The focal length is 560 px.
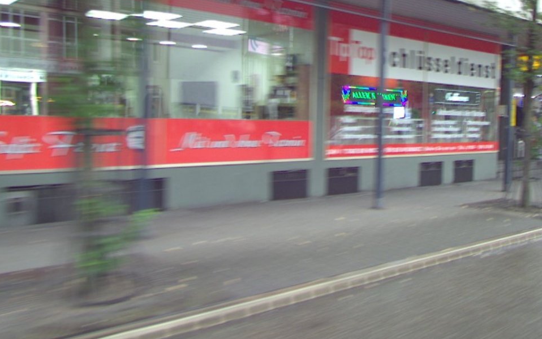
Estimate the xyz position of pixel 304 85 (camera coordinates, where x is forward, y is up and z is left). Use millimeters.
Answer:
(10400, 1512, -626)

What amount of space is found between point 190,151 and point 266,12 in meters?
2.73

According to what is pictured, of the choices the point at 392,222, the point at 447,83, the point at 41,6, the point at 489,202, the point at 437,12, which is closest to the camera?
the point at 392,222

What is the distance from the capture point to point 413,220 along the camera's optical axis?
27.8 feet

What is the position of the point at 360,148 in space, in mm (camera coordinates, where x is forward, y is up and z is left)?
(11485, 414, -1853)

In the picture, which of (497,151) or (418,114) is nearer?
(418,114)

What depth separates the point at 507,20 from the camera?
9.84 metres

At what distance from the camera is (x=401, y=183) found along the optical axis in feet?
40.6

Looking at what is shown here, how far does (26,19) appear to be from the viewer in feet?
31.8

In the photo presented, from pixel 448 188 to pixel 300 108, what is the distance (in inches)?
160

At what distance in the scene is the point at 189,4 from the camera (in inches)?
343

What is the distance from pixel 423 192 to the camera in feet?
38.0

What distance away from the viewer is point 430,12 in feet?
39.6

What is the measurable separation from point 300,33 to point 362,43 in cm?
141

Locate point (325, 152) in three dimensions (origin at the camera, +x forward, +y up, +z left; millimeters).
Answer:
(10808, 323, -1047)

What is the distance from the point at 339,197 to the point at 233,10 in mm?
3788

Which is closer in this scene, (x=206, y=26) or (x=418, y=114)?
(x=206, y=26)

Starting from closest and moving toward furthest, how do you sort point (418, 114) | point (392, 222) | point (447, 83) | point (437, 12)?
point (392, 222)
point (437, 12)
point (418, 114)
point (447, 83)

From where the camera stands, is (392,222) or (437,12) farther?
(437,12)

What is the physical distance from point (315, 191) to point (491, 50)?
698 centimetres

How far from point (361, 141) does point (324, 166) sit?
6.39 feet

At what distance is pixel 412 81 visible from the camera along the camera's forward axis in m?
13.7

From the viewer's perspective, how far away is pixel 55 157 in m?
7.62
